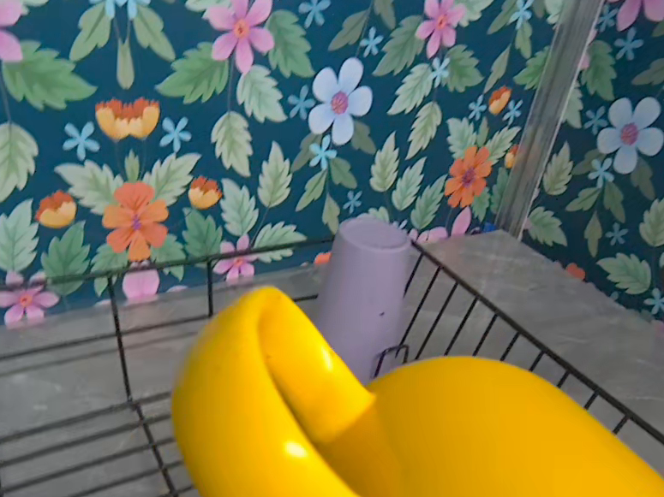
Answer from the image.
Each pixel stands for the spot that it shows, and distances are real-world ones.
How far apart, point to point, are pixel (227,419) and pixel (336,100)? Approximately 66.7 centimetres
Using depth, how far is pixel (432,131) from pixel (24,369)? Approximately 57.1 centimetres
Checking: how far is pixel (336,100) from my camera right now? Approximately 71.1 centimetres
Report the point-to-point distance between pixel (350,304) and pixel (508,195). Approximately 55.8 centimetres
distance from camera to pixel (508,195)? Approximately 94.5 centimetres
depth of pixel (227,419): Approximately 6.8 centimetres
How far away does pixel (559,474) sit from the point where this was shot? Approximately 7.8 centimetres
